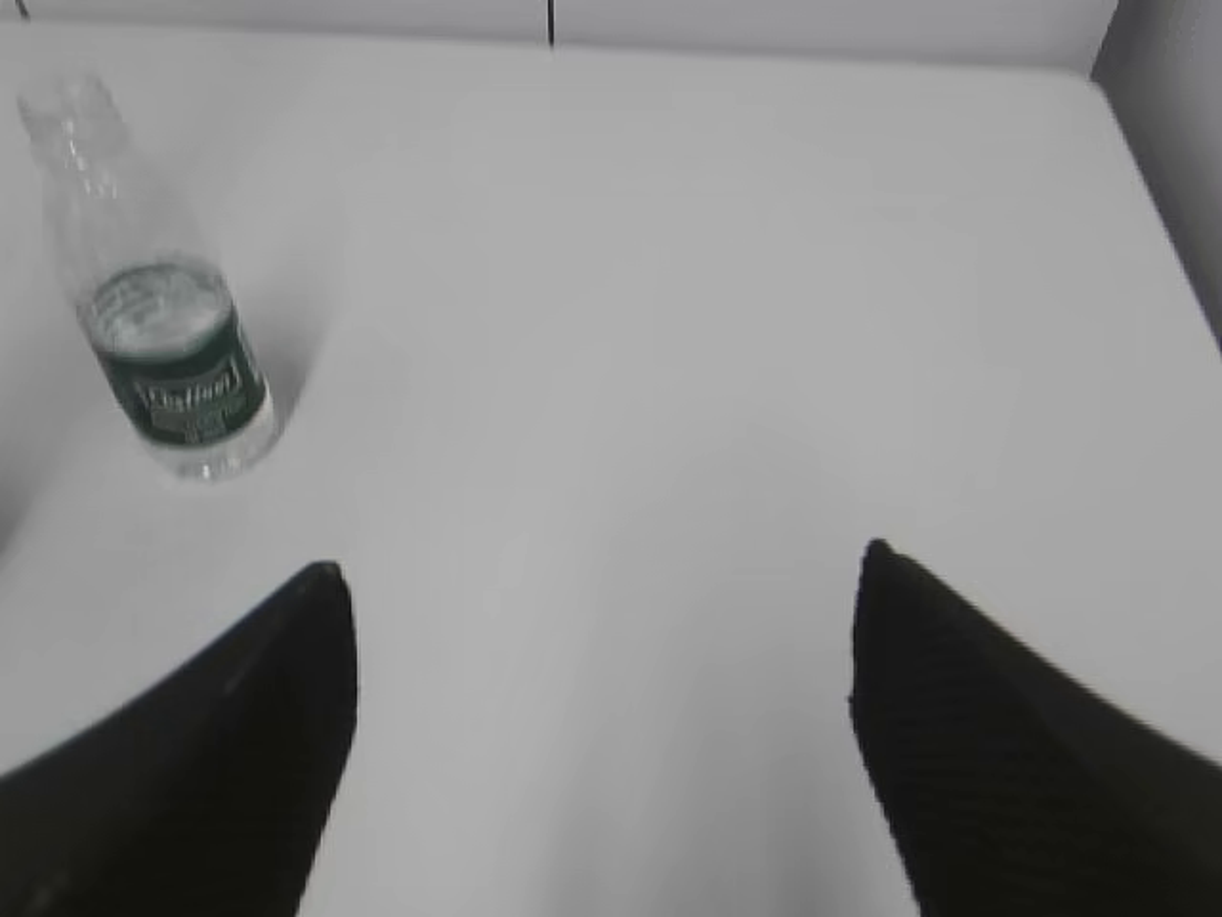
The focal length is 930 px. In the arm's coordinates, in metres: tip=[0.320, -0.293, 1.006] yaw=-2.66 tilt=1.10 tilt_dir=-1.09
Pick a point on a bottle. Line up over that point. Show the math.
Bottle: pixel (168, 344)
Where the gripper would land: below the image
Offset right in the image ≈ -0.169 m
Offset up in the image ≈ 0.210 m
Image right, in the arm's axes = (cos(yaw), sin(yaw)) = (cos(-2.66), sin(-2.66)) = (-0.886, -0.463)
Image up, in the arm's axes = (-sin(yaw), cos(yaw)) = (0.463, -0.886)
Move = offset right × image right + offset up × image up = -0.169 × (-0.886, -0.463) + 0.210 × (0.463, -0.886) = (0.247, -0.108) m
New position = tip + move = (0.320, -0.293) + (0.247, -0.108) = (0.567, -0.401) m
Distance to move = √(0.247² + (-0.108)²) = 0.270 m
Lined up already (within 0.02 m)? 0.270 ≥ 0.02, so no
